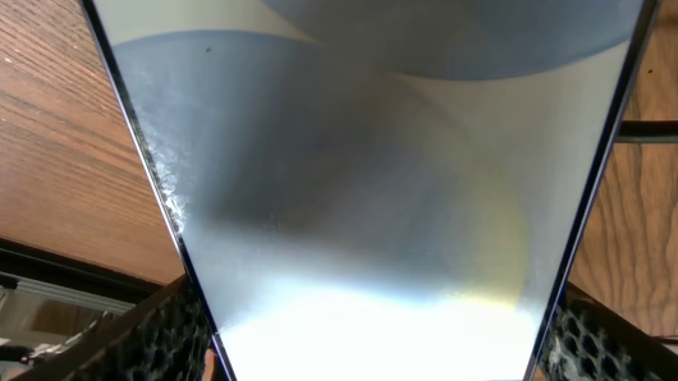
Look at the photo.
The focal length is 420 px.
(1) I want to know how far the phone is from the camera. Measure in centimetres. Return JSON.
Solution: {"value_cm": 6.0}
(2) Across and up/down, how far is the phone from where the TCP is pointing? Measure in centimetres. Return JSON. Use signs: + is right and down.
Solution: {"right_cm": -0.1, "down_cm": -5.7}
